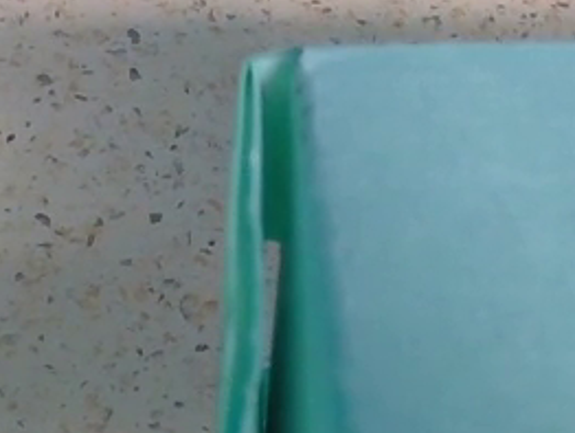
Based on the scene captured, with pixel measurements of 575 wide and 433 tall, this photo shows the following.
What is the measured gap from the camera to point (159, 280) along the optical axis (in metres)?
0.195

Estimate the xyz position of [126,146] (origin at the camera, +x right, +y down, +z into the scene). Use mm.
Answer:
(-39, -17, 209)

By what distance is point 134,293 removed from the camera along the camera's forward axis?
0.629 ft

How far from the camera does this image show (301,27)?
24.0 centimetres

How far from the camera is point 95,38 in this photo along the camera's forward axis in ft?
0.725

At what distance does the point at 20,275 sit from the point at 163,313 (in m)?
0.033

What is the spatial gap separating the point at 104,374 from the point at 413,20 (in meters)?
0.136

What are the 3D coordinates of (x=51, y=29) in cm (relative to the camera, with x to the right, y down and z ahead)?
(-6.0, -4.7, 21.9)

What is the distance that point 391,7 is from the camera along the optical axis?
25.1 centimetres

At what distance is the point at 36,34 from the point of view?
217 mm

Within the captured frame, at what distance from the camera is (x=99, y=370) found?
0.181 metres

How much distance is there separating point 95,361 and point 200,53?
88 mm

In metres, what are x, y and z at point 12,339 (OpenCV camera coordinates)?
(-0.059, 0.026, 0.180)

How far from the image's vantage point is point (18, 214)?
7.62 inches

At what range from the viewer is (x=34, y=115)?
206 mm

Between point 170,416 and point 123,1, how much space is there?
0.111 m
